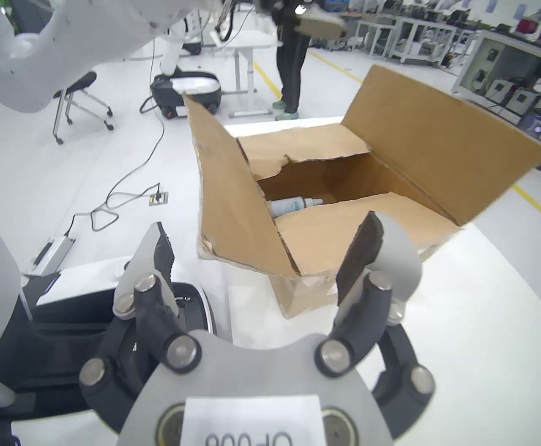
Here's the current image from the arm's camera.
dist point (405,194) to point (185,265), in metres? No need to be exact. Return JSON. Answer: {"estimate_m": 1.01}
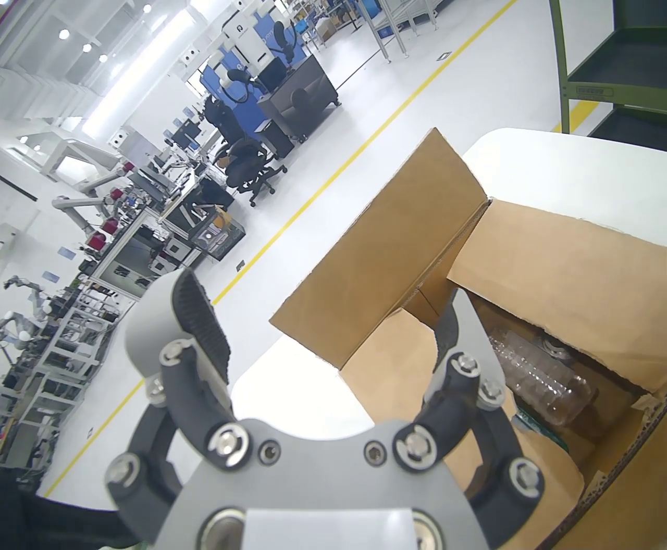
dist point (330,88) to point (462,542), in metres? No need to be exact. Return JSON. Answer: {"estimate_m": 3.87}
